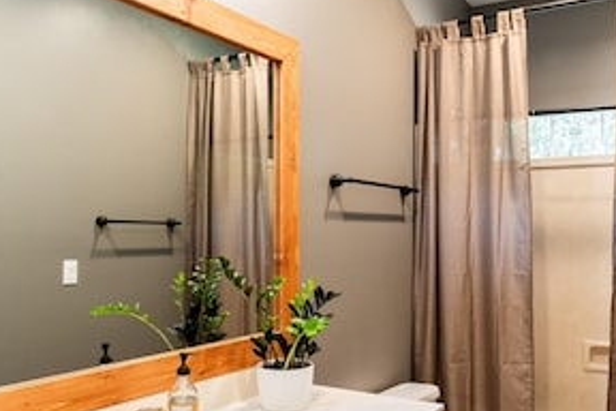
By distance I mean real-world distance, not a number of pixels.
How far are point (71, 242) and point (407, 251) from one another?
1685mm

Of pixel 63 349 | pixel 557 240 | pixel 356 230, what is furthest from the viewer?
pixel 557 240

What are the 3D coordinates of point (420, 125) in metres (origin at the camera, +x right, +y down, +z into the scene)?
(0.58, -0.40, 2.85)

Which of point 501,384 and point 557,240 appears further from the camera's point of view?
point 557,240

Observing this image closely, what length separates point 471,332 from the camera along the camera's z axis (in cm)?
263

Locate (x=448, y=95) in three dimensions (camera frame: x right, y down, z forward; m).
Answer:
(0.70, -0.53, 2.77)

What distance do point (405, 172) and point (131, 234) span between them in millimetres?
1558

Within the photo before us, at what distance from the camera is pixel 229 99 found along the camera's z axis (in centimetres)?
186

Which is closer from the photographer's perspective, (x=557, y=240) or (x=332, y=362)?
(x=332, y=362)

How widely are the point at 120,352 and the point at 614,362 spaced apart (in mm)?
2014

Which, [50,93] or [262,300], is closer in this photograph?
[50,93]

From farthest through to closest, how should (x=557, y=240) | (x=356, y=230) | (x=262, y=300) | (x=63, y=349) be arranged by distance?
(x=557, y=240), (x=356, y=230), (x=262, y=300), (x=63, y=349)

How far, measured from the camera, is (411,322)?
2.77 m

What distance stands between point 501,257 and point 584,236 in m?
0.77

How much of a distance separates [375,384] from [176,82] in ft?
4.91

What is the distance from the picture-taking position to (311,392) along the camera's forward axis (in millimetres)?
1731

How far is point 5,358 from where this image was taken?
129 cm

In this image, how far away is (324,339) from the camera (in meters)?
2.18

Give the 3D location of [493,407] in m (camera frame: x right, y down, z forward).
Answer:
(0.89, 0.97, 2.56)

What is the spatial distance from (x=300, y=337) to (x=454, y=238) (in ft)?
3.99

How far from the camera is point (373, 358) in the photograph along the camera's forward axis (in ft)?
8.03

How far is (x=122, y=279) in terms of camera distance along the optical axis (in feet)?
5.10

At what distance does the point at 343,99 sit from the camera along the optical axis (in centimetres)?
238
